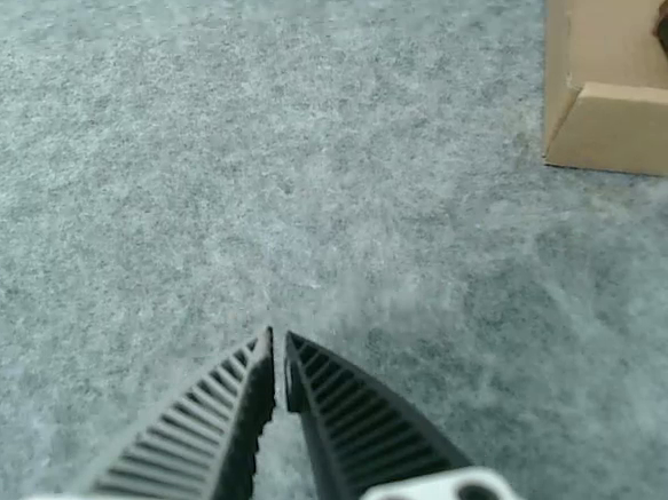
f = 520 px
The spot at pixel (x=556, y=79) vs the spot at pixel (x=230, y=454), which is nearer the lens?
the spot at pixel (x=230, y=454)
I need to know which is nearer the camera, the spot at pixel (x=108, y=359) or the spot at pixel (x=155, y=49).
the spot at pixel (x=108, y=359)
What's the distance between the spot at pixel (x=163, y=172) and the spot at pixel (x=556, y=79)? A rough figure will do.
15 cm
